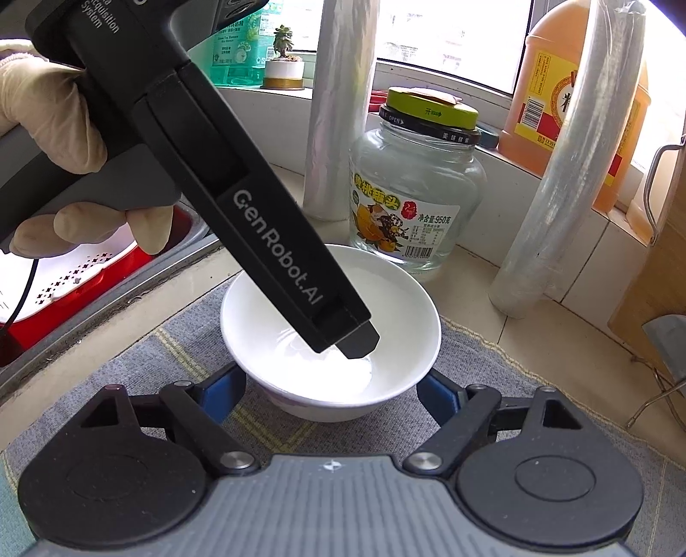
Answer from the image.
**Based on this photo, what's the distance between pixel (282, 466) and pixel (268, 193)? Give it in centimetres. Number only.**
5.6

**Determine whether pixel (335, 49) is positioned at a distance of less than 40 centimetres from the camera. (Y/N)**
Y

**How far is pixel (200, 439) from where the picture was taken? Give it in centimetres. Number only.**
6.3

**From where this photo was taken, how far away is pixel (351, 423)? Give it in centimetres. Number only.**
17.1

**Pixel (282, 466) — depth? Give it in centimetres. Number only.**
5.3

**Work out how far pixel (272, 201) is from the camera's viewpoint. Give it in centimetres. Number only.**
6.8

